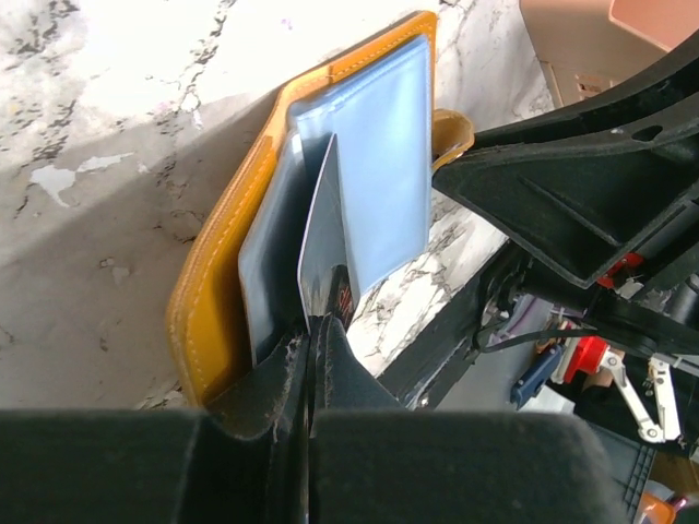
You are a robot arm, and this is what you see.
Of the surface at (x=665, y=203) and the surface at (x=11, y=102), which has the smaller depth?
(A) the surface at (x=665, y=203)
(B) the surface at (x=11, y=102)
(B)
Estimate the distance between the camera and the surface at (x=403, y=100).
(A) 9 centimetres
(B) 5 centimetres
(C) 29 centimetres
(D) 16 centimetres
(D)
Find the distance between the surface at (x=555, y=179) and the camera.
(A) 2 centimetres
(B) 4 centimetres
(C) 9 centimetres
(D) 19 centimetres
(D)
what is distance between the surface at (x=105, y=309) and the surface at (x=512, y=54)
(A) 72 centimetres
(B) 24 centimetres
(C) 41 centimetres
(B)
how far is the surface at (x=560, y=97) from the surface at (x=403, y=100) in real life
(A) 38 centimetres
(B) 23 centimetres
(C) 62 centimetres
(B)
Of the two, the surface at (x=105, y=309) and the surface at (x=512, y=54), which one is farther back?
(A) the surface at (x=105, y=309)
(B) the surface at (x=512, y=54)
(B)
